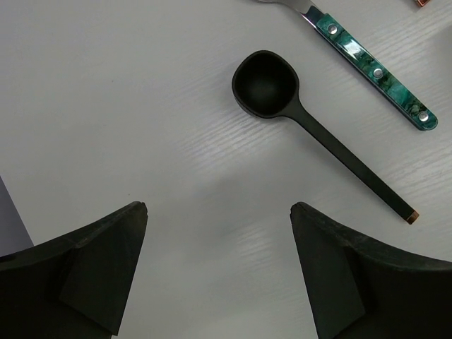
After releasing the black spoon at (265, 82), which way in the camera image should the wrist move to get to the teal-handled knife at (421, 116), right or left? -> Right.
Pick the item nearer the photo's right edge: the teal-handled knife at (421, 116) or the black spoon at (265, 82)? -> The teal-handled knife.
